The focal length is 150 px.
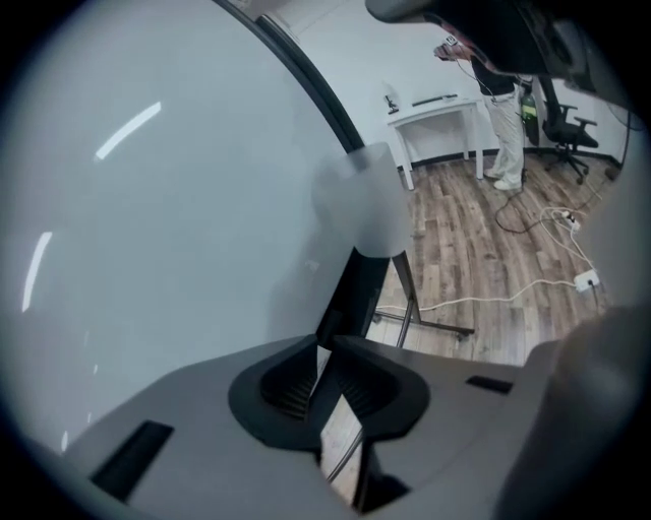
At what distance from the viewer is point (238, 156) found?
88 mm

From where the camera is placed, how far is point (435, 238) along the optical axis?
3.414ft

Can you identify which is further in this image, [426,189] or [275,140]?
[426,189]

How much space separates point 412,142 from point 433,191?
809 mm

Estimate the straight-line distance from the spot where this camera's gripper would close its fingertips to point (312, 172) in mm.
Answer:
147

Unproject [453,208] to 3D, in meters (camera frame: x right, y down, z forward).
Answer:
(1.139, -0.456, 1.081)

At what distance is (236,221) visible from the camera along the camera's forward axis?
0.095 m

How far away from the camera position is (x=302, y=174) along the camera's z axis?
0.133 meters

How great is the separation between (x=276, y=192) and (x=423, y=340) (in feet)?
3.265

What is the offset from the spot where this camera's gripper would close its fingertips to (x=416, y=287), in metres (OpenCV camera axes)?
(0.607, 0.131, 0.812)

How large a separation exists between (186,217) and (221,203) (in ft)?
0.077

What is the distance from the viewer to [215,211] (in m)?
0.083

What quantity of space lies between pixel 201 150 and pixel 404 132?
90.73 inches

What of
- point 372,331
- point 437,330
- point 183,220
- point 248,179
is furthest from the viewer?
point 372,331

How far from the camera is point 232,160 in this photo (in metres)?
0.086

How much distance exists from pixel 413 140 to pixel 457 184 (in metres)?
0.821

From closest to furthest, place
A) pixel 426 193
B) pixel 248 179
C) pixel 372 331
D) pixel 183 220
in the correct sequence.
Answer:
pixel 183 220, pixel 248 179, pixel 372 331, pixel 426 193

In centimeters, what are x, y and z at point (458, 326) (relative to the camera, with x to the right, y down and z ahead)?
(74.8, 37.0, 65.4)

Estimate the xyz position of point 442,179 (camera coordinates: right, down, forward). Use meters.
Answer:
(1.322, -0.903, 1.337)

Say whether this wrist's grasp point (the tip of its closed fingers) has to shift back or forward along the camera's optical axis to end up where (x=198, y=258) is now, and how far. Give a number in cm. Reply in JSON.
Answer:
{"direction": "back", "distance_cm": 3.2}

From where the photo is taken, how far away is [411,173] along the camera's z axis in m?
1.706

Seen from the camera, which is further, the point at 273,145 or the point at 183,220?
the point at 273,145

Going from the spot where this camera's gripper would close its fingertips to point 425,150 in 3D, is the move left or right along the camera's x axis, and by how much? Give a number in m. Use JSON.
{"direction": "right", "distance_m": 1.305}

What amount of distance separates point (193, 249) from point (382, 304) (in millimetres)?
1090

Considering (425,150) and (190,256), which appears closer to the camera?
(190,256)

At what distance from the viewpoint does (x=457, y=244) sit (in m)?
0.912

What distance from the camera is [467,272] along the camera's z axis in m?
0.775
